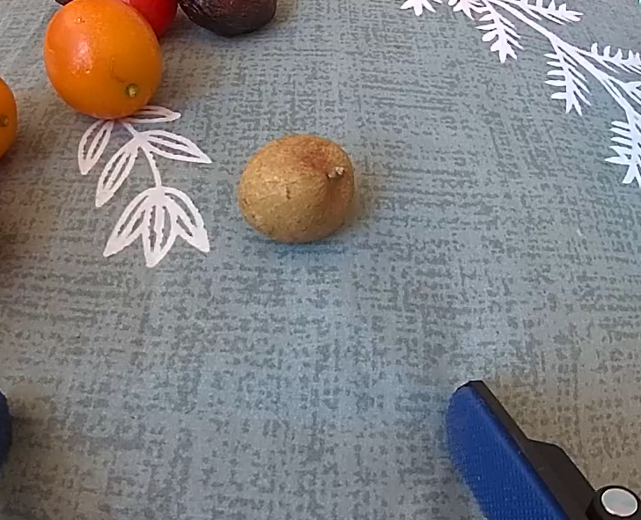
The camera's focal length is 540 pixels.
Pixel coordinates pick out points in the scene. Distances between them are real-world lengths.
Measured point to point, the point at <591, 240> and the point at <332, 470> are 4 in apart.
The distance between the camera and the point at <591, 240> comes out to 6 in.
The camera is separated from the point at <332, 470> by 4 in.
The distance between the camera and the point at <416, 154> comes out to 6 in.
Between the point at <249, 338> and the point at <165, 3>, the one that comes first in depth is the point at <249, 338>.
